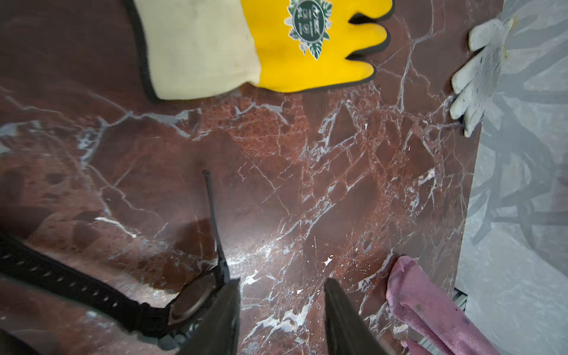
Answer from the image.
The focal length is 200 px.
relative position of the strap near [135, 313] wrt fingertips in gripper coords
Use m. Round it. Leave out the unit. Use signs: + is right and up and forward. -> [-0.10, -0.05, 0.02]
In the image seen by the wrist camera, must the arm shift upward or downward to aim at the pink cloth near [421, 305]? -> down
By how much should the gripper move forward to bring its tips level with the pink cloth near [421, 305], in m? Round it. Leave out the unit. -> 0.11
